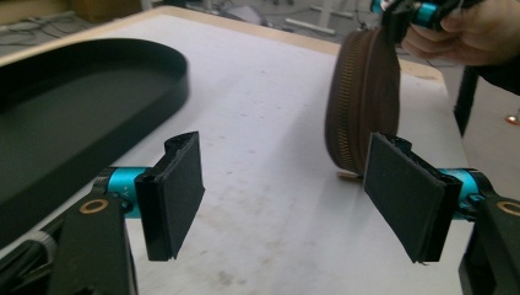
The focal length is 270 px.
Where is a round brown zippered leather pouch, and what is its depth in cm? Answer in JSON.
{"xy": [363, 96], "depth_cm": 17.3}
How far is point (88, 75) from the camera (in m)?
0.306
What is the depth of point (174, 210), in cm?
8.0
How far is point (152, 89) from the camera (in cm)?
29.7
